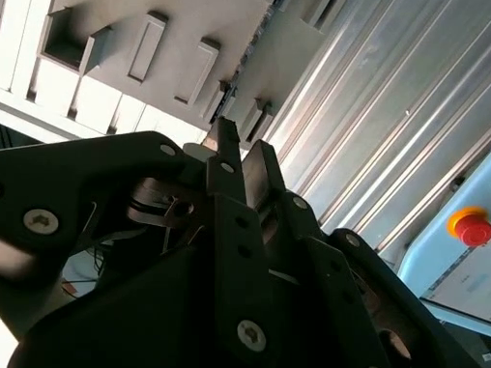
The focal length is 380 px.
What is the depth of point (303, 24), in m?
0.308
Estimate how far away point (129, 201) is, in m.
0.112
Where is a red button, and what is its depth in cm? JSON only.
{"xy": [473, 229], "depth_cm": 34.6}
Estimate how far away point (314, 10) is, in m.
0.289
